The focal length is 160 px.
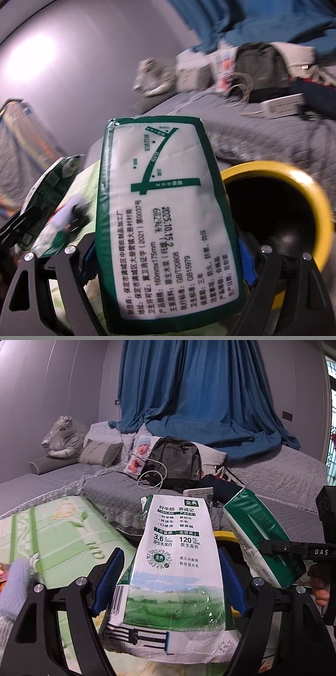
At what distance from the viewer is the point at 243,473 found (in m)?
1.166

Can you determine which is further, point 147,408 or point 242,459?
point 147,408

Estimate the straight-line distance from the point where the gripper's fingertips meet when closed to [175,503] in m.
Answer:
0.041

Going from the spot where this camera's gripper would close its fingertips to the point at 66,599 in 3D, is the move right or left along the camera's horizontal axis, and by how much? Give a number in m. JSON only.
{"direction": "left", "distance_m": 0.050}

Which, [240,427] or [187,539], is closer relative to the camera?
[187,539]

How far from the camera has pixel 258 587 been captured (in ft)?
0.215

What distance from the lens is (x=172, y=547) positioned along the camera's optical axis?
3.88 inches

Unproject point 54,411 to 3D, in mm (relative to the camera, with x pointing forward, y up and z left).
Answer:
(1318, 1193, 1420)

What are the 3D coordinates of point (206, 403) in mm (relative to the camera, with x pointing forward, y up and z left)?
(1309, 1051, -383)

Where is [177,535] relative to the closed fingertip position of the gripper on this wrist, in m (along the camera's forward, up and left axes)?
(-0.024, 0.016, -0.004)

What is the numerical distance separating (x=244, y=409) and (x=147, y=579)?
5.429ft

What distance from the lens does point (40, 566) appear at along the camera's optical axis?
0.249m

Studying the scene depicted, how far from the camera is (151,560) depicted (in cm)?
8.9

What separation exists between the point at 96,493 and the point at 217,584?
108.5 cm

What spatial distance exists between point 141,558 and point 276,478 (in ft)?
4.462

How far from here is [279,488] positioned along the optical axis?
1070 millimetres

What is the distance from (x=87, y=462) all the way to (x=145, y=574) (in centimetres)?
179.5

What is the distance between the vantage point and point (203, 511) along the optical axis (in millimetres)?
133

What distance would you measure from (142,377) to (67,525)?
6.025 ft

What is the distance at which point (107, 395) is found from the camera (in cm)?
179.5

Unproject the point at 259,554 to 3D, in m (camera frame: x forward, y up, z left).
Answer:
(0.177, -0.062, -0.120)

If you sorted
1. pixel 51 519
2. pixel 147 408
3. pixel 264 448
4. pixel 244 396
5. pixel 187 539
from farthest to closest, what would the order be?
pixel 147 408 > pixel 244 396 > pixel 264 448 > pixel 51 519 > pixel 187 539

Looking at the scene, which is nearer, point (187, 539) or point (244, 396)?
point (187, 539)

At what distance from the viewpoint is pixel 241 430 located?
1.164m

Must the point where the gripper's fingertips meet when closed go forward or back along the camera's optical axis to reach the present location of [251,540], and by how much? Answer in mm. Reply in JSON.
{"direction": "forward", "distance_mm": 56}

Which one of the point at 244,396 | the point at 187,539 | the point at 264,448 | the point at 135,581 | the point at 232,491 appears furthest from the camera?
the point at 244,396

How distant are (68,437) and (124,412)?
0.737 m
